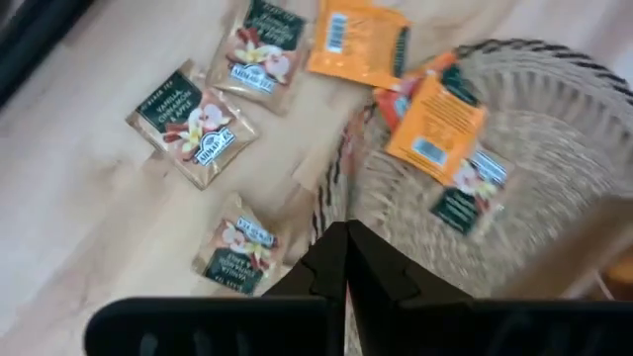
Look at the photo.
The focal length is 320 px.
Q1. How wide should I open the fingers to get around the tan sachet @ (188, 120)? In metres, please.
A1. My estimate is 0.07 metres.

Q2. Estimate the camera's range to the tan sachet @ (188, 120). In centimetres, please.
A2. 24 centimetres from the camera.

